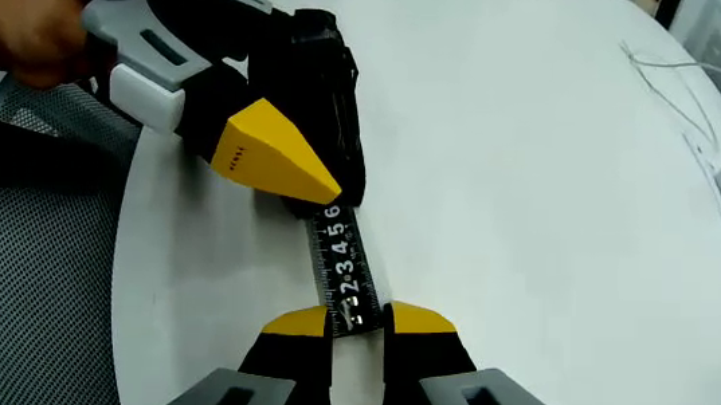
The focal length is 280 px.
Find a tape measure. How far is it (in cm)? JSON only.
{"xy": [343, 272], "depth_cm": 12.6}
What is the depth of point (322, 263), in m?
0.130
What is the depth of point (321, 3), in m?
0.308
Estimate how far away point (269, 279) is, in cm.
13.7
